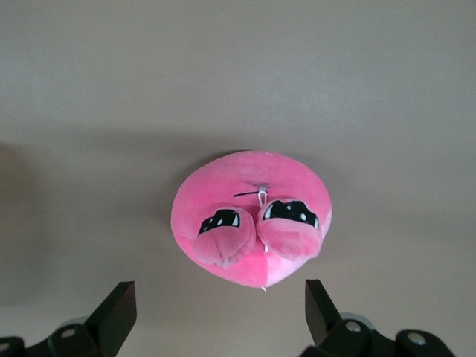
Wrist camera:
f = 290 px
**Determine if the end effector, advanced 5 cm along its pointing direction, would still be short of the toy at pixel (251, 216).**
Yes

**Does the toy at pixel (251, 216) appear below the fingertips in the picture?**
No

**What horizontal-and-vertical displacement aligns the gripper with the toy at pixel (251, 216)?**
Right by 2.1 cm and up by 1.9 cm

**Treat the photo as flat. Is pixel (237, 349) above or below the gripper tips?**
Below

